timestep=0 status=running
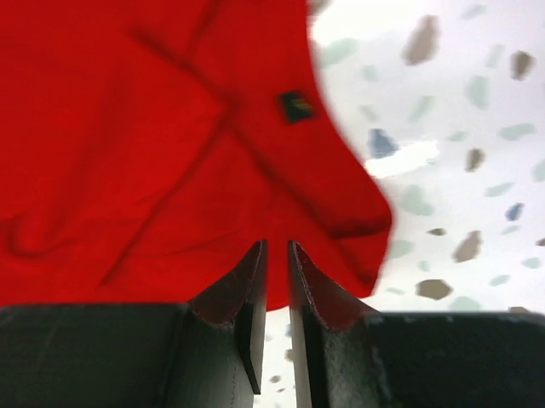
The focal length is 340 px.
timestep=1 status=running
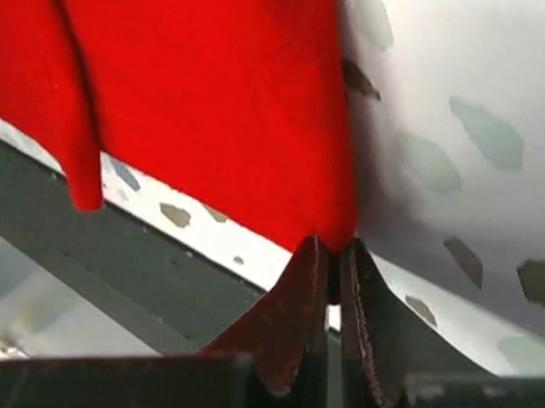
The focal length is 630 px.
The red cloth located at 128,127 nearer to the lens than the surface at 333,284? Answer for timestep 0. No
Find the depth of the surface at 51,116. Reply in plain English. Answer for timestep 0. The distance from the camera to the surface at 51,116 is 19.0 centimeters.
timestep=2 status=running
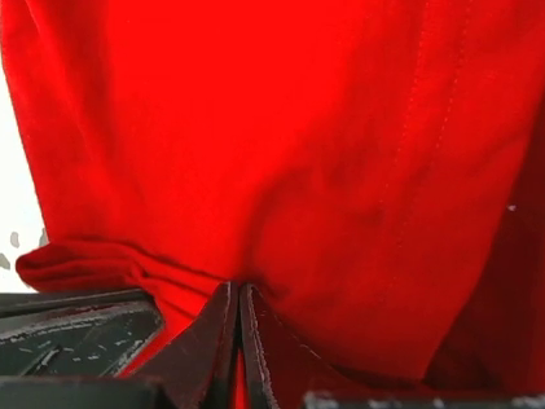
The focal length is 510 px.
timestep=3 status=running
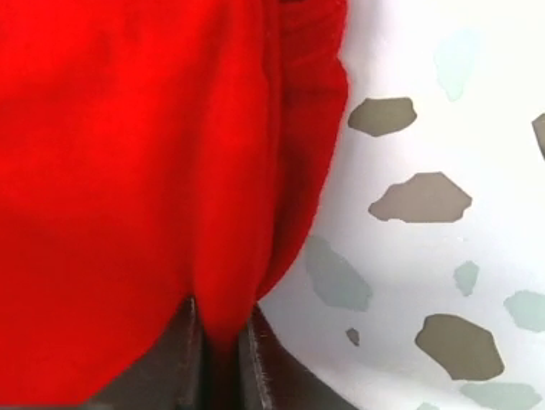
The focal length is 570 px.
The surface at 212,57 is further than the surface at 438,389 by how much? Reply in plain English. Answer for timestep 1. The camera's distance to the surface at 212,57 is greater than its distance to the surface at 438,389 by 10.5 centimeters.
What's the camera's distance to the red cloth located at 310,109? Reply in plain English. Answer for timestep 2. The red cloth located at 310,109 has a depth from the camera of 11.1 centimeters.
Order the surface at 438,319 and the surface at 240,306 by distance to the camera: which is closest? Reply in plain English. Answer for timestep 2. Between the surface at 438,319 and the surface at 240,306, the one more in the foreground is the surface at 438,319.
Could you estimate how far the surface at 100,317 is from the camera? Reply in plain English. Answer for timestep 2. The depth of the surface at 100,317 is 16.5 centimeters.
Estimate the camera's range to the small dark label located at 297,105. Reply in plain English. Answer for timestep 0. The small dark label located at 297,105 sits 17.1 centimeters from the camera.
